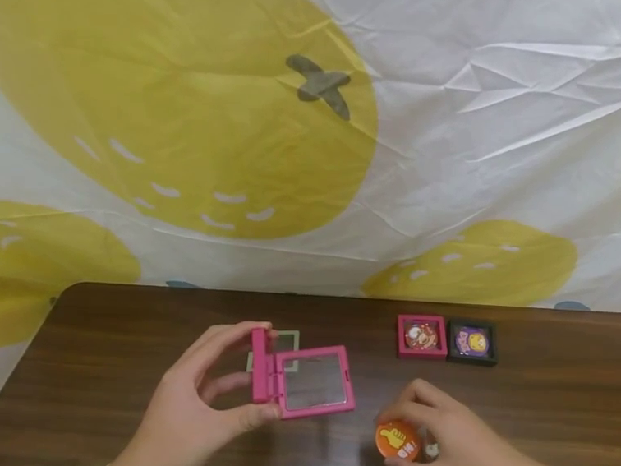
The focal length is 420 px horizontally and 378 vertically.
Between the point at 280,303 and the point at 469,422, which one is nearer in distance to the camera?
the point at 469,422

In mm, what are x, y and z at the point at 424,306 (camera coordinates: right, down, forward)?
(179, 128, 640)

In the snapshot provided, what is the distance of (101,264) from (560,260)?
634 mm

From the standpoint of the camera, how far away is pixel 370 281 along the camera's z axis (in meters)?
0.597

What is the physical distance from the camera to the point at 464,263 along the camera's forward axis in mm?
542

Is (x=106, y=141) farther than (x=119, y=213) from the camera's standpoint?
No

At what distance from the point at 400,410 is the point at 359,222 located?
0.721ft

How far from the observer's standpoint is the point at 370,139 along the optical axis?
36.2cm

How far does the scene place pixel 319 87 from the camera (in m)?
0.325

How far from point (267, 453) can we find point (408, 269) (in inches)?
12.31

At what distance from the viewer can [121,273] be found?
25.90 inches

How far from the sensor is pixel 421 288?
608mm

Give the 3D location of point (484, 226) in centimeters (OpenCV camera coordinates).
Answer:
(20.1, -0.9, 46.8)

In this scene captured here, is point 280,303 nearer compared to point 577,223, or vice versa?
point 577,223

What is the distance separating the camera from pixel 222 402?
0.393m

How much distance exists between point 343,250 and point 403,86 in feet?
0.754

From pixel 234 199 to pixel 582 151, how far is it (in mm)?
337

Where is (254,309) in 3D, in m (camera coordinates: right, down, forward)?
(-0.091, 0.139, 0.703)

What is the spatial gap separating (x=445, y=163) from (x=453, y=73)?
0.094 m

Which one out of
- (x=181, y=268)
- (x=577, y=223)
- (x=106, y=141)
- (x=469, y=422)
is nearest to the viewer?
(x=469, y=422)

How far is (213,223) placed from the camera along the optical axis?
0.480 metres

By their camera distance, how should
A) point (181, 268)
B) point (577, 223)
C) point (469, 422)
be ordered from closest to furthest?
point (469, 422)
point (577, 223)
point (181, 268)

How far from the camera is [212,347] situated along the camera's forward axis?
0.355 metres
